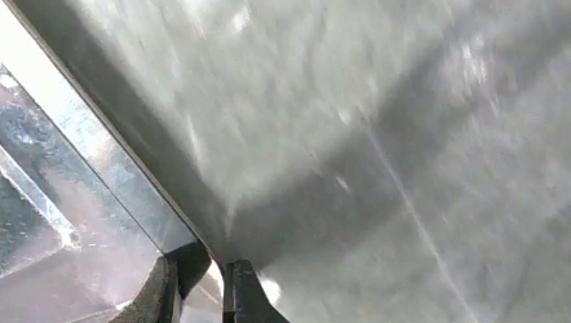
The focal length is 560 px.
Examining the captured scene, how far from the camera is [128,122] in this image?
0.430ft

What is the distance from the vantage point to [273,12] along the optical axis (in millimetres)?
112

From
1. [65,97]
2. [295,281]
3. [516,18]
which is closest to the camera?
[516,18]

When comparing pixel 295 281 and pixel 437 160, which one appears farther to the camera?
pixel 295 281

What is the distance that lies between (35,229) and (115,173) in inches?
1.28

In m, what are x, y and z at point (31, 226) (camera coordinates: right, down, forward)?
(-0.070, 0.018, 0.148)

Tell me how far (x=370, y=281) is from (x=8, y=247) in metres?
0.101

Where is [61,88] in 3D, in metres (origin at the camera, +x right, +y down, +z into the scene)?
(-0.052, -0.017, 0.128)

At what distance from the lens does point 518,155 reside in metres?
0.120

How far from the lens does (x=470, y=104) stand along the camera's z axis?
11.6cm

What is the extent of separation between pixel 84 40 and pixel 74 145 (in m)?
0.027

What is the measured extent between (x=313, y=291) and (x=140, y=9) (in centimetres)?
8.4

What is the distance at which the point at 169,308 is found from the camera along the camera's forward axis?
0.108 meters

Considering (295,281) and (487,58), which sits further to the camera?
(295,281)

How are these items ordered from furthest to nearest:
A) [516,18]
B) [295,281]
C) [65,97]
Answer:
[295,281]
[65,97]
[516,18]

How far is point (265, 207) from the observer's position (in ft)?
0.452

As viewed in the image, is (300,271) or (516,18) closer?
(516,18)

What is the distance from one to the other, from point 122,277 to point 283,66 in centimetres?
7.8

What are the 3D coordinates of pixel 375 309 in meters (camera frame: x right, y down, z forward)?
(0.024, 0.040, 0.151)

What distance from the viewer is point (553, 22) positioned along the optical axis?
106mm

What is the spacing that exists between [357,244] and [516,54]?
5.6 cm

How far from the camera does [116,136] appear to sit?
0.437 ft

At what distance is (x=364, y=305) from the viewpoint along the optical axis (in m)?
0.150
